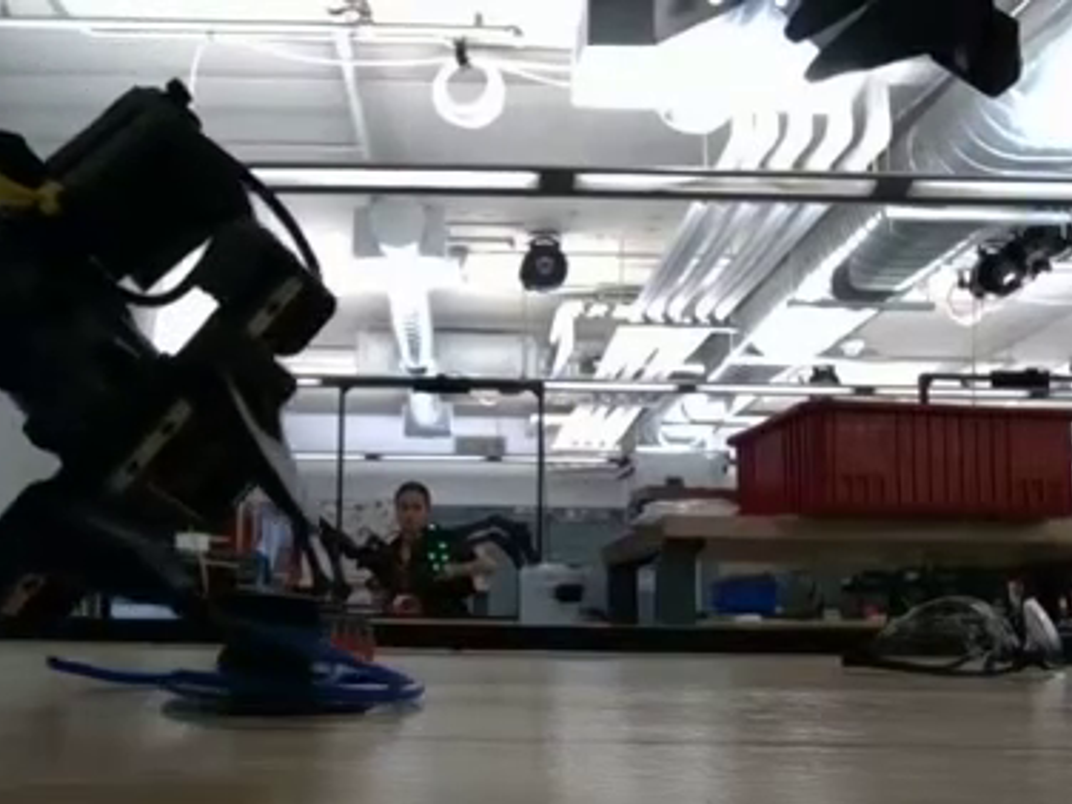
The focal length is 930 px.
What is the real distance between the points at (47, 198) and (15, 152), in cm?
3.8
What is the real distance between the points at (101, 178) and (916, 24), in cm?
38.4
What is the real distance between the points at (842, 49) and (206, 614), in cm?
40.6
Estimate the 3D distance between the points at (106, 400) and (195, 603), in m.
0.092
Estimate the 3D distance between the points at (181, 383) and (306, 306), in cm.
7.6
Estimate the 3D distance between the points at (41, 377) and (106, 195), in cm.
8.8
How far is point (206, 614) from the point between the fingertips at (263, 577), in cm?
2.3
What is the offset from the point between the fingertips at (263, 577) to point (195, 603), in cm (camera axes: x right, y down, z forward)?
-2.3, 0.9, -0.3
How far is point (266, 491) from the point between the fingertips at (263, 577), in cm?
3.0
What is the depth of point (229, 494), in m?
0.419
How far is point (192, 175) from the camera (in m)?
0.388
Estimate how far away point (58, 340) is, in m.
0.347
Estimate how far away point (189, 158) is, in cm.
38.6
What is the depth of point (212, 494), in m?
0.415
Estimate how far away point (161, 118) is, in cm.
38.7
